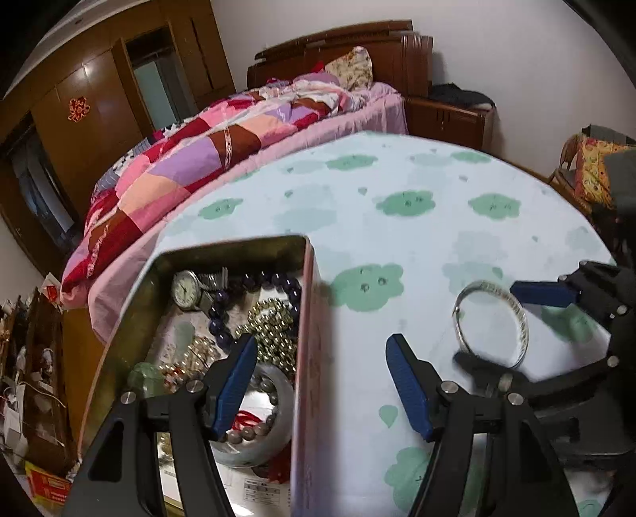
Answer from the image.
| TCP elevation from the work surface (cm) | 3.6 |
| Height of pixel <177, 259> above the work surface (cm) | 3.6 |
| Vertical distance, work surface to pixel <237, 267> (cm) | 2.0 |
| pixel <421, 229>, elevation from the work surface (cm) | 0.0 |
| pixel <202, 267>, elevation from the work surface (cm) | 2.5 |
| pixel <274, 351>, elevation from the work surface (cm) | 2.3 |
